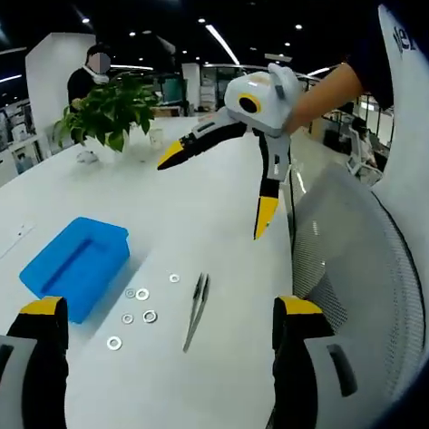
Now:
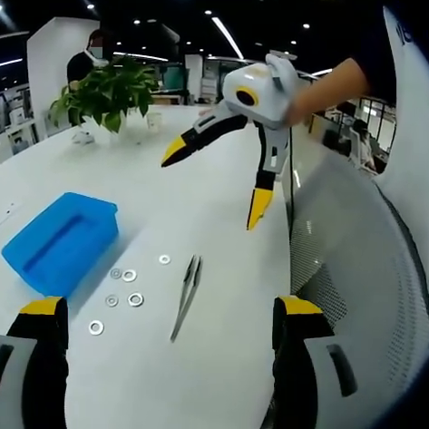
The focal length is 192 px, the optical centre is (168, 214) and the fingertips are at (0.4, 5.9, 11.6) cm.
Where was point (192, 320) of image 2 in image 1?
[202, 332]
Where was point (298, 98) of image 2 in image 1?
[299, 105]
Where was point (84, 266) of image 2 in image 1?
[100, 288]
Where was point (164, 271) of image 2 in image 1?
[175, 289]
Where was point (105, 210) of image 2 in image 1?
[116, 235]
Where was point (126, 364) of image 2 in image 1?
[143, 374]
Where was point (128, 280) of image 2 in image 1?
[141, 299]
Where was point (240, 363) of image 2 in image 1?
[247, 368]
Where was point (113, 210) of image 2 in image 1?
[124, 235]
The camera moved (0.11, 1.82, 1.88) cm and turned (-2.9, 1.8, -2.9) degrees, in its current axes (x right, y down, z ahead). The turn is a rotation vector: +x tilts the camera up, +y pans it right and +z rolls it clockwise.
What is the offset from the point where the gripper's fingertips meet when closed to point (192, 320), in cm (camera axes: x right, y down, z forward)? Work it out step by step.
In image 1: (202, 332)
Lens distortion: too large to triangulate
Estimated depth ≈ 19.2 cm
Right of the camera ≈ 2.6 cm
Down from the camera ≈ 12.0 cm
Offset = (right, down, depth) − fingertips = (2.6, 12.0, 19.2) − (0.4, 5.9, 11.6) = (2.2, 6.1, 7.6) cm
Between the fingers? no
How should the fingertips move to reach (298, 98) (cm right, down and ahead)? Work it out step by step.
In image 1: (299, 105)
Lens distortion: too large to triangulate
Estimated depth ≈ 16.0 cm
Right of the camera ≈ 15.7 cm
Down from the camera ≈ -14.1 cm
Offset = (right, down, depth) − fingertips = (15.7, -14.1, 16.0) − (0.4, 5.9, 11.6) = (15.3, -20.0, 4.4) cm
Between the fingers? no
